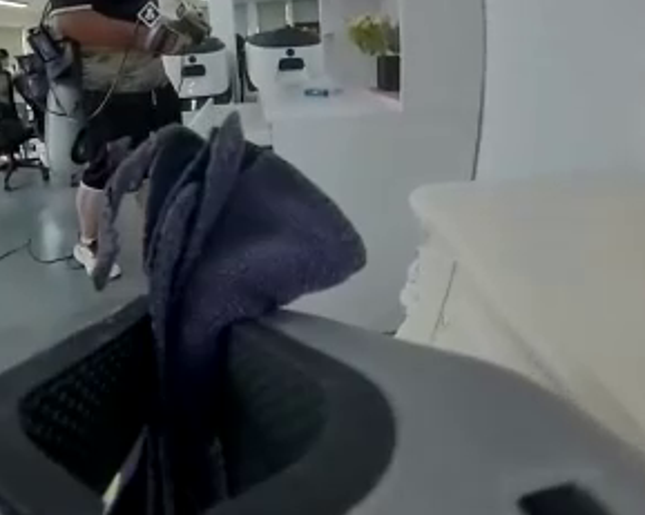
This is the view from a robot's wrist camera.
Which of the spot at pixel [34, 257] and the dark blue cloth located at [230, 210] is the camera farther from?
The more distant is the spot at pixel [34, 257].
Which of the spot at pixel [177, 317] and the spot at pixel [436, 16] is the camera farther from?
The more distant is the spot at pixel [436, 16].
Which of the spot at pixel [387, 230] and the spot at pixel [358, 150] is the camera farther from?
The more distant is the spot at pixel [387, 230].
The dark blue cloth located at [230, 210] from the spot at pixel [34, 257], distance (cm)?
I'd say 184.9 centimeters.
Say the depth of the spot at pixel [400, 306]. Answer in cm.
Roughly 125.8 centimeters.
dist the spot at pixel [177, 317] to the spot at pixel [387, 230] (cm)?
About 102.0 centimeters, straight-line.
